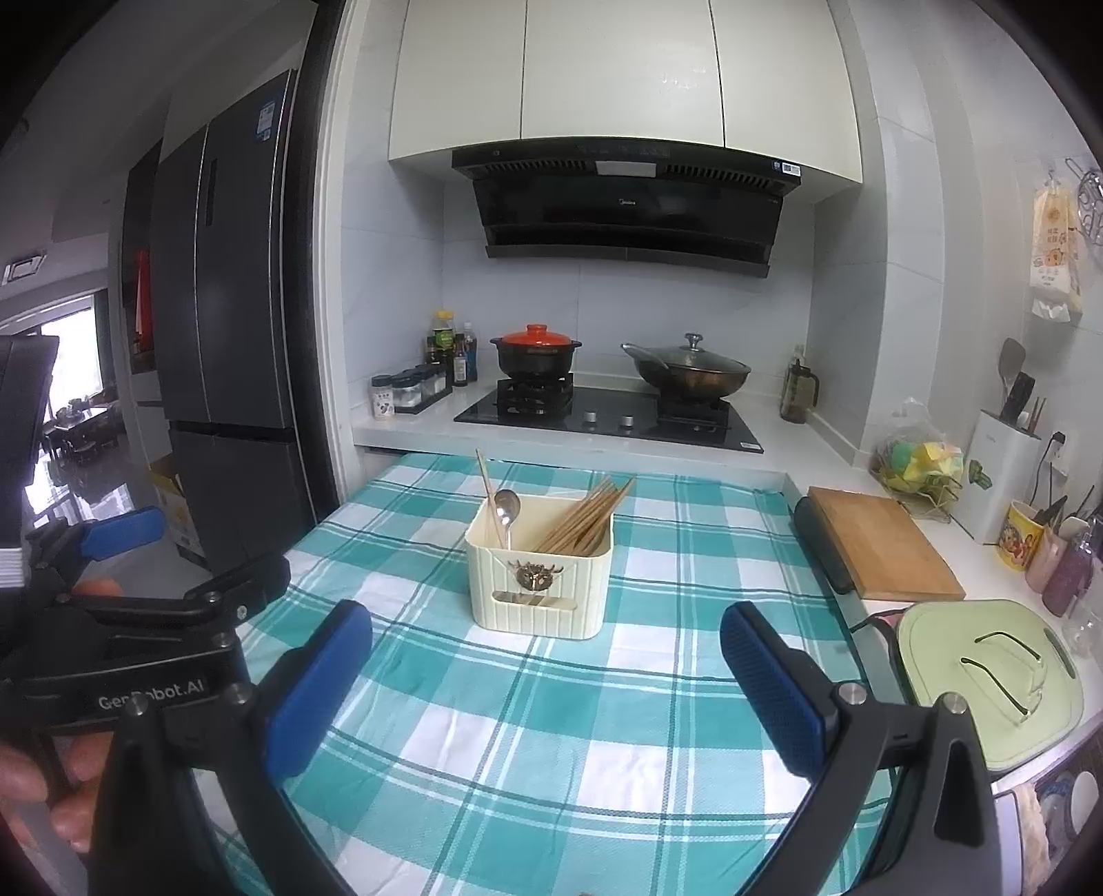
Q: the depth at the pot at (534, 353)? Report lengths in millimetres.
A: 1059
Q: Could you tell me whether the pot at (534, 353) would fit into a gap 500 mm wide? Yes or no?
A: yes
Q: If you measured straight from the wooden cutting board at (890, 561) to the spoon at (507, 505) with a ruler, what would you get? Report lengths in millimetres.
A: 567
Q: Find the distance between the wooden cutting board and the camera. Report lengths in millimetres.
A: 458
